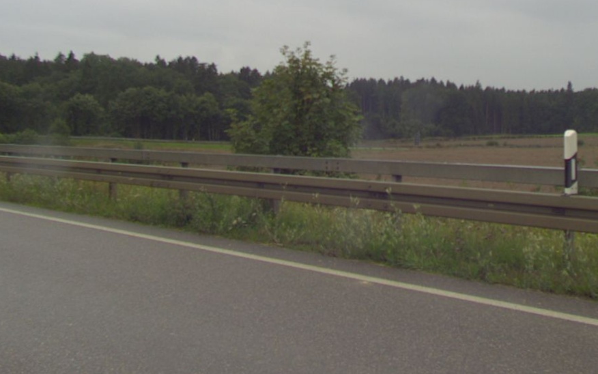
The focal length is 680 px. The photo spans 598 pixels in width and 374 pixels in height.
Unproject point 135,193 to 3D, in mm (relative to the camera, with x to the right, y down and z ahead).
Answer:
(-2882, 91, 12504)

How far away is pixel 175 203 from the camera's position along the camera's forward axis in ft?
35.2

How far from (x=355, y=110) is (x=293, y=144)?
5.26 ft

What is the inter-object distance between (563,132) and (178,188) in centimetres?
567

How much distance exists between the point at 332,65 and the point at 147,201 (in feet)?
21.2

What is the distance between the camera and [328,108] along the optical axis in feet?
51.6

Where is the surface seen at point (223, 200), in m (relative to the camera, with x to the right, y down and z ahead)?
(-1.03, 0.17, 9.61)

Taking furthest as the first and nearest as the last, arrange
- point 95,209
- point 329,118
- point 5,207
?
1. point 329,118
2. point 5,207
3. point 95,209

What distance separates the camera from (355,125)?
51.1 feet

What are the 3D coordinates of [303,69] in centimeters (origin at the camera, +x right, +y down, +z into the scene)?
(10, -264, 1557)

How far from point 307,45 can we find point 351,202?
8.64 metres

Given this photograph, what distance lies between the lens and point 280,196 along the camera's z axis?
8.38 meters

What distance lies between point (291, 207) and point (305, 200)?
1103 mm

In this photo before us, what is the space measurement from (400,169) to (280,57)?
29.9 ft

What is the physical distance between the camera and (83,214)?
1084 centimetres

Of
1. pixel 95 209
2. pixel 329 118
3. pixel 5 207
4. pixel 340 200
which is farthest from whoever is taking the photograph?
pixel 329 118

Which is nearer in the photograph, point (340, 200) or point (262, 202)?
point (340, 200)

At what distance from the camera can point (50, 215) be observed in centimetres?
1099

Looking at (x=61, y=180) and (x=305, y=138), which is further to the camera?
(x=305, y=138)

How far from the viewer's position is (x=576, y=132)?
5.79 meters

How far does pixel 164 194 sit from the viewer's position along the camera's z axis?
37.3ft

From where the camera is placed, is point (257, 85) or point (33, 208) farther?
point (257, 85)

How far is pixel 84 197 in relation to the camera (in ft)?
40.4
